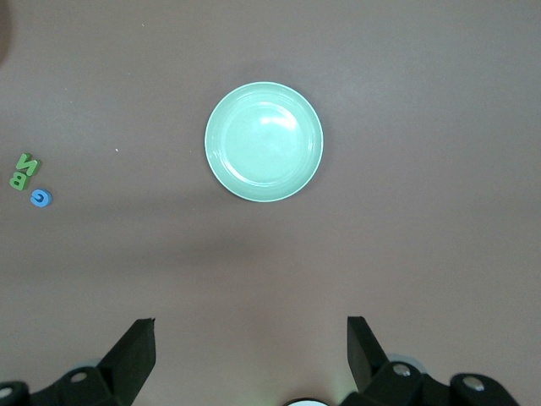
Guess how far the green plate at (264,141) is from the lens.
57 centimeters.
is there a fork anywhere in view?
no, there's no fork in view.
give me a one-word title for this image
tableware
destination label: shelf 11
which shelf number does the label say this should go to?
it should go to shelf 11.
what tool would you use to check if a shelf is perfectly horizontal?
a spirit level
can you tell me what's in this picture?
a mint green plate sits on a plain greyish surface with a few small green and blue letters off to the left and dark gripper parts along the bottom.
